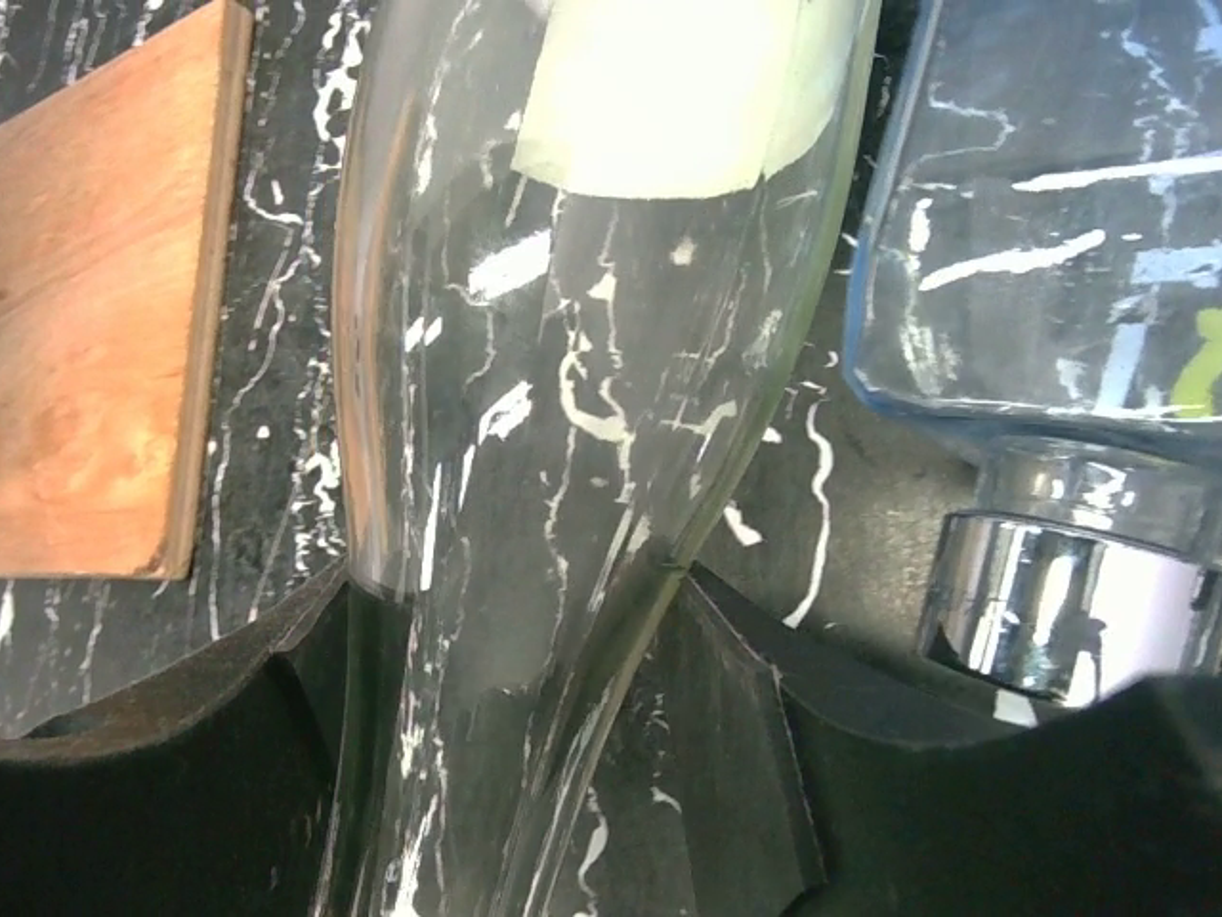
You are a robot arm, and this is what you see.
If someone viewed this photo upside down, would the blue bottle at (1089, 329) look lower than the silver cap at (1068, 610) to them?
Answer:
yes
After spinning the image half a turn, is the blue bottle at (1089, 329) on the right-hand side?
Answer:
no
